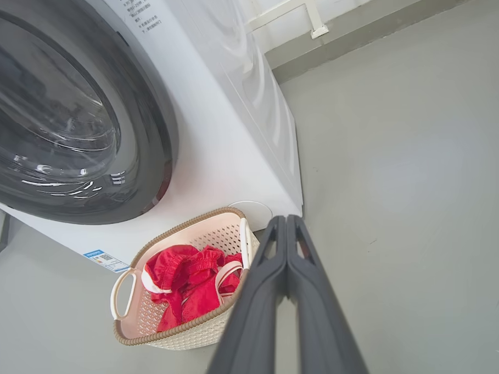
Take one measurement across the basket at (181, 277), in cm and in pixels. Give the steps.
Real span ≈ 24.0 cm
Edges: (151, 345), (211, 211)
Span in pixels = √((211 - 151)² + (345 - 211)²) = 147 px
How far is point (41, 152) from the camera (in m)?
0.478
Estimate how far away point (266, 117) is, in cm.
53.2
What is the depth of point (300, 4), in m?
0.966
